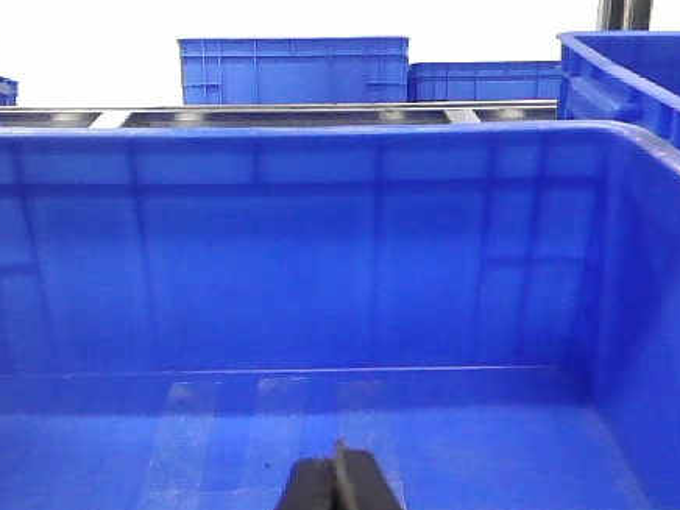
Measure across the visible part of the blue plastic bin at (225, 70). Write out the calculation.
Actual size ≈ 36.7 cm
Edges: (183, 72), (408, 69)
Size in pixels = √((408 − 183)² + (72 − 69)²) = 225 px
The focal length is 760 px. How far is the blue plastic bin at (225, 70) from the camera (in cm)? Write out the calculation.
Depth = focal length × actual size ÷ size in pixels = 760 × 36.7 ÷ 225 = 124.0 cm
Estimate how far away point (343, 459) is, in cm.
11.2
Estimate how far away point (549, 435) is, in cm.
42.4
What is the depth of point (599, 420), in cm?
43.3
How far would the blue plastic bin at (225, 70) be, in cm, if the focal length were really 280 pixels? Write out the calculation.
Depth = focal length × actual size ÷ size in pixels = 280 × 36.7 ÷ 225 = 45.7 cm
